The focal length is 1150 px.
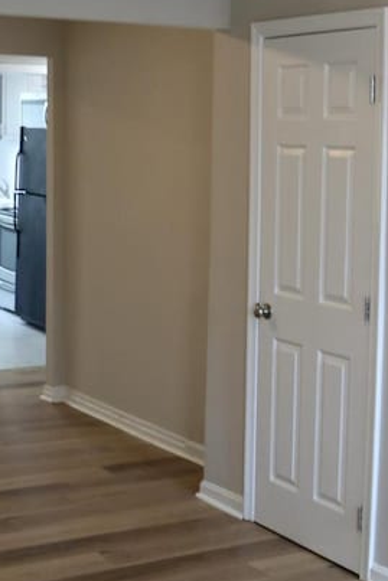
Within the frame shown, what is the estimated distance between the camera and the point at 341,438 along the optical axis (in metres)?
4.35

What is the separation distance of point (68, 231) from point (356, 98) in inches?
116

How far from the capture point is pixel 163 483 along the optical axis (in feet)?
17.6

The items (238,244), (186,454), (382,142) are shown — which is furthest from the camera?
(186,454)

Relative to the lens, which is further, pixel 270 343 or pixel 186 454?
pixel 186 454

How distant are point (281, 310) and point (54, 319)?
255 centimetres

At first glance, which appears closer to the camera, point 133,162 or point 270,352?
point 270,352

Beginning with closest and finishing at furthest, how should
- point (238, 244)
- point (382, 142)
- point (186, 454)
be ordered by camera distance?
point (382, 142), point (238, 244), point (186, 454)

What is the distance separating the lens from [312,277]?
14.5 ft

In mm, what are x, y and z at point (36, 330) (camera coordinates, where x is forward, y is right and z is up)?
(9486, -1308, -336)

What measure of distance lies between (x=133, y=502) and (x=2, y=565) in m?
0.92

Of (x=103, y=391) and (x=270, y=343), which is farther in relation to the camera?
(x=103, y=391)

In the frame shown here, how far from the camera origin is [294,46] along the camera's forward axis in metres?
4.44

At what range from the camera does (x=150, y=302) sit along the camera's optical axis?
236 inches

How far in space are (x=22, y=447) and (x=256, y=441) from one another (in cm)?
162

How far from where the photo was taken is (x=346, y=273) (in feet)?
13.9

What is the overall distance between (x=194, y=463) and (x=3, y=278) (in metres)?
5.65

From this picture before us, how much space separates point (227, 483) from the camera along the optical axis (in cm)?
503

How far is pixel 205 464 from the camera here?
5.15 meters

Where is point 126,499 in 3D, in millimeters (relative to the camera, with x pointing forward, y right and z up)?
(5138, -304, -932)

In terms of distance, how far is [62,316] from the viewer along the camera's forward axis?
683cm

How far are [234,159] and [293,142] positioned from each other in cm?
42

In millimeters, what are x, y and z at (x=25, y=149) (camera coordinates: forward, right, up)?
(9728, -1446, 1212)
